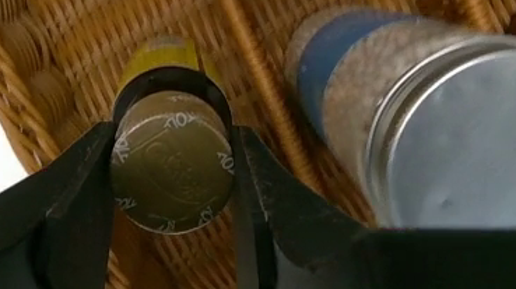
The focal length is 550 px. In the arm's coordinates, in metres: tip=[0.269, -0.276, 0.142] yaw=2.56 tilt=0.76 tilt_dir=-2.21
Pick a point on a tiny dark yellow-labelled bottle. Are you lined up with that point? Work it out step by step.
Tiny dark yellow-labelled bottle: pixel (171, 180)
Spot straight below the gripper: (173, 138)
Error right in the image ≈ -0.001 m
Error up in the image ≈ -0.004 m
Image right, in the arm's axes = (cos(yaw), sin(yaw)) = (cos(2.56), sin(2.56)) = (-0.836, 0.549)
Image up, in the arm's axes = (-sin(yaw), cos(yaw)) = (-0.549, -0.836)
Move = error right × image right + error up × image up = -0.001 × (-0.836, 0.549) + (-0.004) × (-0.549, -0.836) = (0.003, 0.003) m
New position = tip + move = (0.269, -0.276) + (0.003, 0.003) = (0.272, -0.273) m
Length of the move = √(0.003² + 0.003²) = 0.004 m
Lined up (within 0.02 m)? 0.004 < 0.02, so yes
